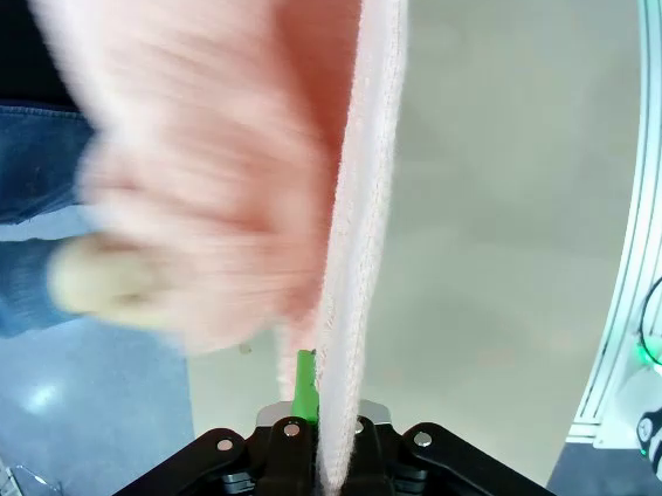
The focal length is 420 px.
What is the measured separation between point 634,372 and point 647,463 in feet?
5.030

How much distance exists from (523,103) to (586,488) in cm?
197.4

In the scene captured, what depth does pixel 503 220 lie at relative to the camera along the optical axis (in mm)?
481

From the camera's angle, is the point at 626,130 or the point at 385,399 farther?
the point at 385,399

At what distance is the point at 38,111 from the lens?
32.9 cm

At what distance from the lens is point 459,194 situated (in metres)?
0.487

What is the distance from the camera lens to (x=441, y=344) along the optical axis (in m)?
0.532

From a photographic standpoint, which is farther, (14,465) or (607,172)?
(14,465)

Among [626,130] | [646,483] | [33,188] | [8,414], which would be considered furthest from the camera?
[8,414]

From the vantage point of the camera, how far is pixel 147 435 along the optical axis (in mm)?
1897

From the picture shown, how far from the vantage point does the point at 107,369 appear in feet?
6.074

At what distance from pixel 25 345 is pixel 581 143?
2706 mm

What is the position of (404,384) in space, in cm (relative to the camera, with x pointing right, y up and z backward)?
(10.1, -18.6, -55.6)

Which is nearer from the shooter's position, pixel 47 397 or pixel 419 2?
pixel 419 2

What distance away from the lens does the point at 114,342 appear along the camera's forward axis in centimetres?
179.7

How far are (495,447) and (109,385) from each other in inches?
76.78

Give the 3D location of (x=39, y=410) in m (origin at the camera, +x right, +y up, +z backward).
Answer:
(-1.860, -1.017, -2.114)

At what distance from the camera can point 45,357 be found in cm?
196.8

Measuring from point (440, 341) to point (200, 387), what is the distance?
381mm

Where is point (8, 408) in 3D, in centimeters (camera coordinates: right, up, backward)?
(-227.1, -111.3, -221.9)

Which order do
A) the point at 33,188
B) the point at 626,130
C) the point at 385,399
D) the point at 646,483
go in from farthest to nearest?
the point at 646,483, the point at 385,399, the point at 626,130, the point at 33,188

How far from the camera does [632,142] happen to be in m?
0.421

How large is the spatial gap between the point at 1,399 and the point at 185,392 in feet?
5.863
